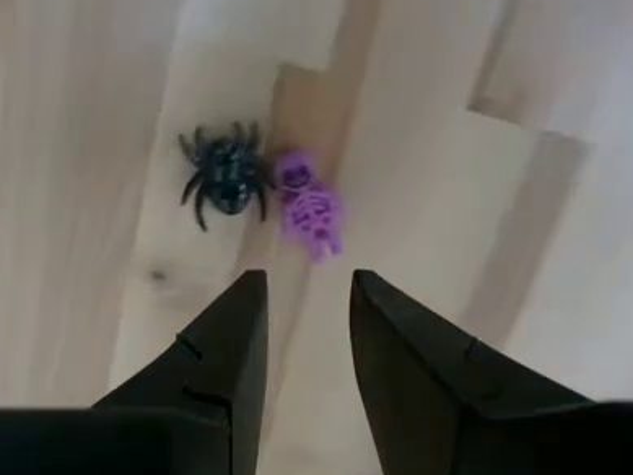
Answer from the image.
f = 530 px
Tell me if the black spider seen at 225,174 is further right than the fingers.
A) Yes
B) No
B
Would you say the end effector should go up or down, in its camera view, to point directly at the black spider seen at 225,174?
A) up
B) down
A
Estimate how much forward motion is left before the fingertips draw level with the purple skeleton seen at 313,207.
A) 95 mm
B) 53 mm
B
What advance is still needed to bring the fingertips level with the black spider seen at 225,174?
A) 29 mm
B) 54 mm
B
